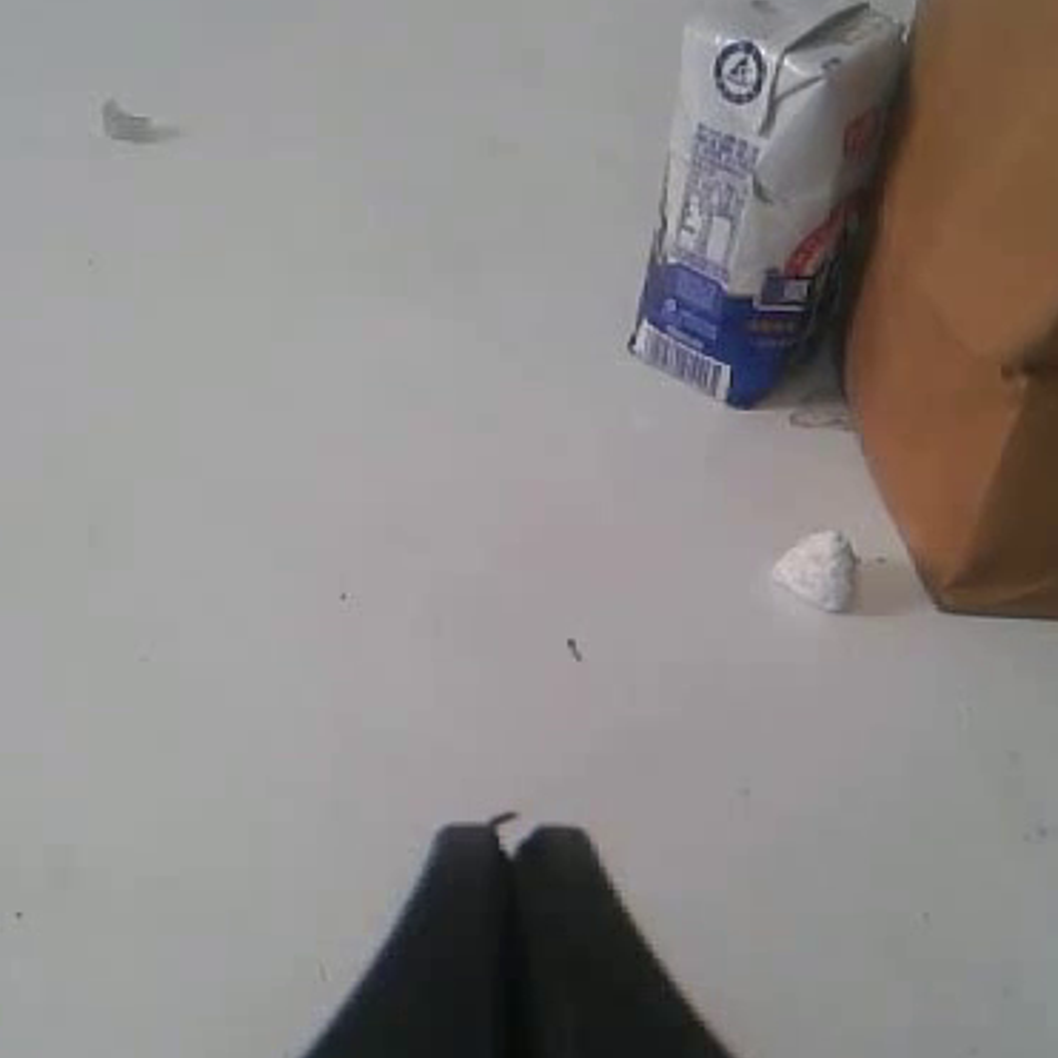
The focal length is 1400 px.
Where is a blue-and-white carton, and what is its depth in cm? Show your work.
Position in the image: (771, 203)
Edges: (666, 171), (861, 213)
Apparent span = sqrt((861 - 666)^2 + (213 - 171)^2) = 199 px
Real span ≈ 5.2 cm
Depth = focal length * real span / apparent span = 1400 * 5.2 / 199 = 36.6 cm
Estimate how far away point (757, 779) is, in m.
0.301
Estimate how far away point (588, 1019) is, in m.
0.085
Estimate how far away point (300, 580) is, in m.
0.334
